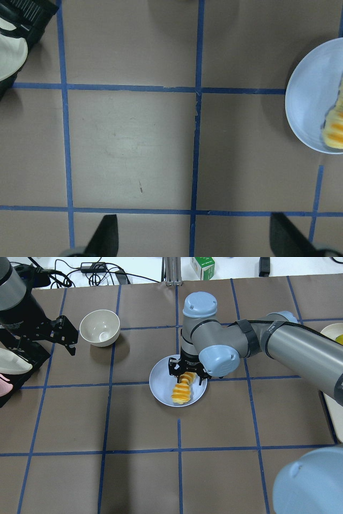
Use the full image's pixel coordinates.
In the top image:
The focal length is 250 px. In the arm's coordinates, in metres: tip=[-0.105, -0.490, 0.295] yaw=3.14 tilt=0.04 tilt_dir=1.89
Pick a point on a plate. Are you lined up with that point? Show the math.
Plate: pixel (311, 102)
Where the gripper would land: (178, 136)
Error right in the picture ≈ 0.239 m
Error up in the picture ≈ 0.058 m
Picture right, in the arm's axes = (cos(yaw), sin(yaw)) = (cos(3.14), sin(3.14)) = (-1.000, 0.002)
Picture up, in the arm's axes = (-sin(yaw), cos(yaw)) = (-0.002, -1.000)
Move = error right × picture right + error up × picture up = 0.239 × (-1.000, 0.002) + 0.058 × (-0.002, -1.000) = (-0.239, -0.058) m
Goal = tip + move = (-0.105, -0.490) + (-0.239, -0.058) = (-0.344, -0.548) m
Length of the move = √((-0.239)² + (-0.058)²) = 0.246 m
Lined up (within 0.02 m)? 0.246 ≥ 0.02, so no
